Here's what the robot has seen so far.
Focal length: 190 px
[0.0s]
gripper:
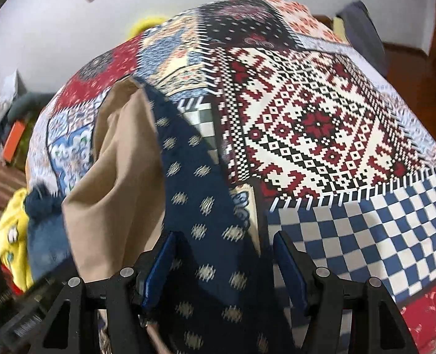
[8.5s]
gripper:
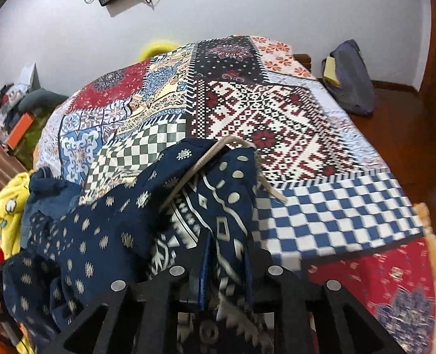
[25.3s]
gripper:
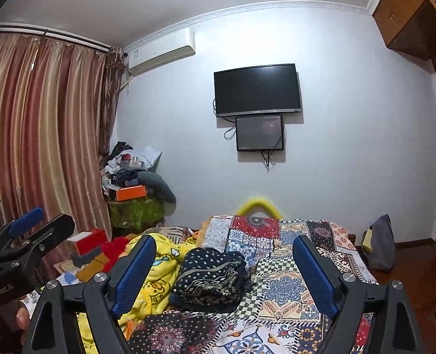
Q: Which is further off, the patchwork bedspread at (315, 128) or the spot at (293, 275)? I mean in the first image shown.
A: The more distant is the patchwork bedspread at (315, 128).
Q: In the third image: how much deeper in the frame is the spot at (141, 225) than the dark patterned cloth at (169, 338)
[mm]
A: Roughly 1250 mm farther from the camera.
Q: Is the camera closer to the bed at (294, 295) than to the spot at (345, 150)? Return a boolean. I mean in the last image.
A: True
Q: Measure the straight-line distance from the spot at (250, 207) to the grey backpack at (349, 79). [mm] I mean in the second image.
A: Roughly 1176 mm.
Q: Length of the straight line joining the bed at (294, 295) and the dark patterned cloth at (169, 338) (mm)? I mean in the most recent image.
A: About 354 mm apart.
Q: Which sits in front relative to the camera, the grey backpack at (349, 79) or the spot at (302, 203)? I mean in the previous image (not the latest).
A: It looks like the spot at (302, 203) is nearer.
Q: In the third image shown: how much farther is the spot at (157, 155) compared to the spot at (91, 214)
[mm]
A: The spot at (157, 155) sits 356 mm further back.
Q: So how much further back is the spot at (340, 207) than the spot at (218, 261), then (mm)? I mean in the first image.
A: The spot at (340, 207) sits 31 mm further back.
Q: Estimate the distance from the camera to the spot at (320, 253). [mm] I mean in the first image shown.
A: It's about 109 mm away.
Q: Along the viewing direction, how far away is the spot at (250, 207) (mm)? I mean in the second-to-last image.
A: The camera is 119 mm from the spot at (250, 207).
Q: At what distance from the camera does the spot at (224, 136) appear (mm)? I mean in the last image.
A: The spot at (224, 136) sits about 1668 mm away.
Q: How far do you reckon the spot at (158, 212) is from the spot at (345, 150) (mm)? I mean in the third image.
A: 1835 mm
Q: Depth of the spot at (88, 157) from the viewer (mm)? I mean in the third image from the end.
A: It's roughly 298 mm from the lens.
